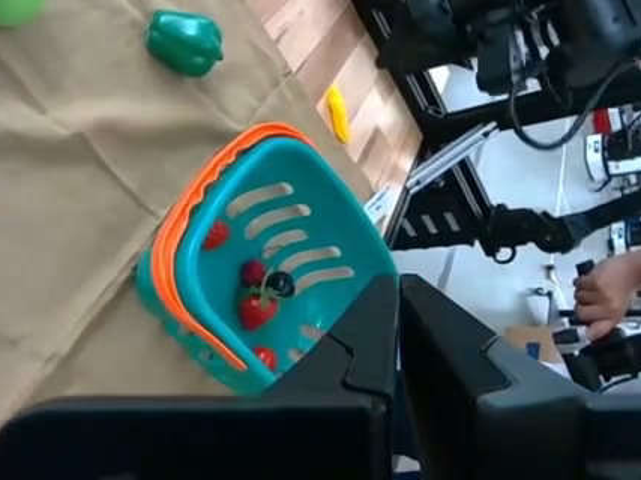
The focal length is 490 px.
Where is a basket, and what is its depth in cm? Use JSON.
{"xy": [264, 188], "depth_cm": 39.8}
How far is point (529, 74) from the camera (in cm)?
43.4
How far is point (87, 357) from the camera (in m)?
0.31
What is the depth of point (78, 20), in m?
0.33
